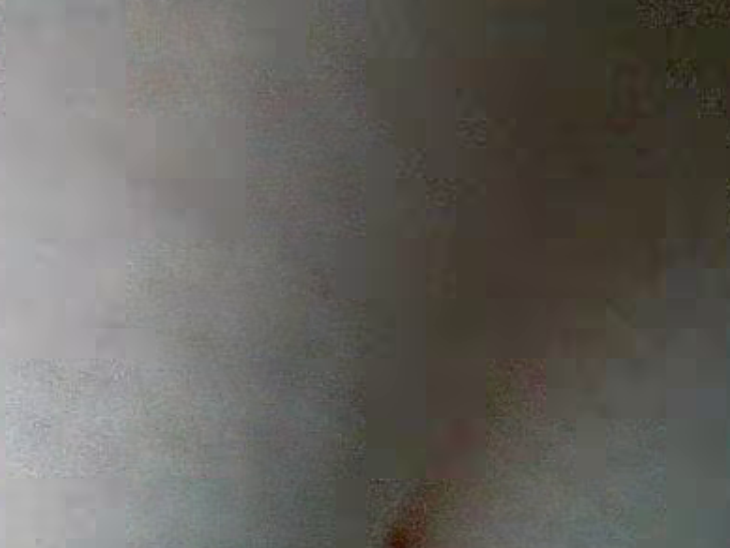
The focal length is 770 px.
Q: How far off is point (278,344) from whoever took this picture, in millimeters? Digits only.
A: 41
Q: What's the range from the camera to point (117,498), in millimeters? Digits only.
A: 46
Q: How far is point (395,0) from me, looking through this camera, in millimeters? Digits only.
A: 34
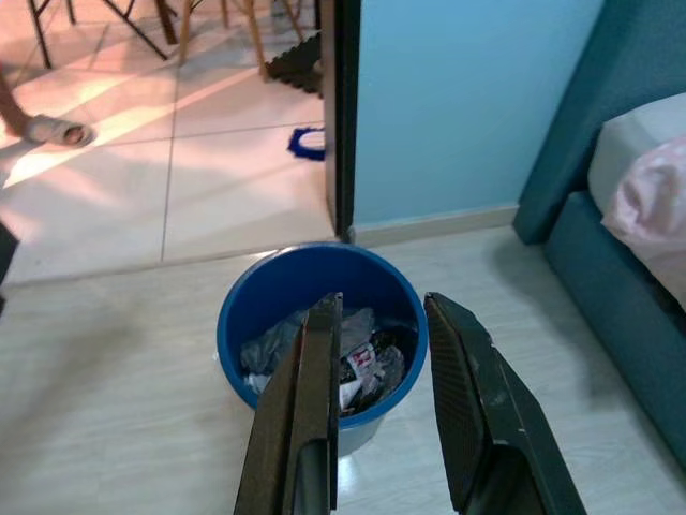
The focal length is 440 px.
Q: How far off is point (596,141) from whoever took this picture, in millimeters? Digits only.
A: 811
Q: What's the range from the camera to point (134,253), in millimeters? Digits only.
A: 1024
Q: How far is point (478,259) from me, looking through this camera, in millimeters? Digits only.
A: 1030
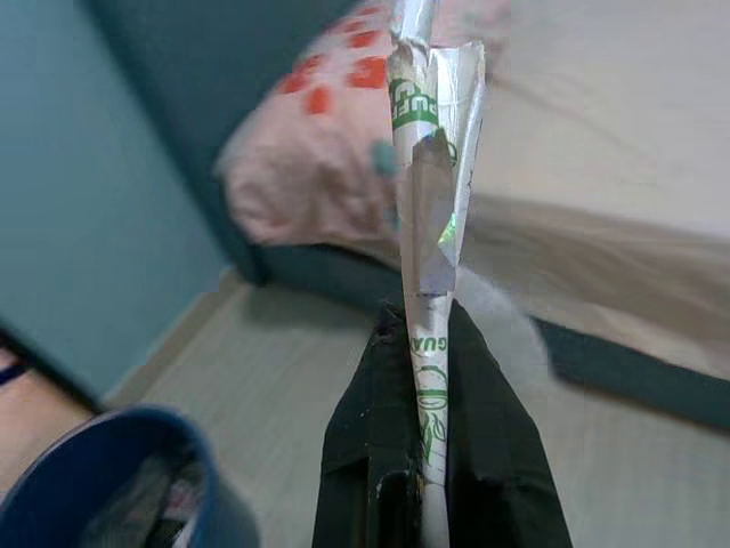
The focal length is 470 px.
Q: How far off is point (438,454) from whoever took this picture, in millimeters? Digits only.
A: 65
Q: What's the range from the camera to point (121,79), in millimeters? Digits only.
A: 824
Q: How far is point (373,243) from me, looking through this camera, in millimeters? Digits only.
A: 695
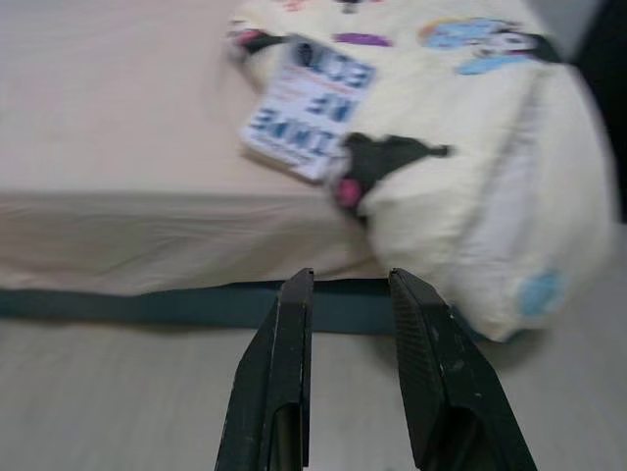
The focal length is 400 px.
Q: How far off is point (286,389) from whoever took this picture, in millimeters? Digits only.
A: 68
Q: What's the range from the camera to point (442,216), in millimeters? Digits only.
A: 442
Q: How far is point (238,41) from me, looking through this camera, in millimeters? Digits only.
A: 720
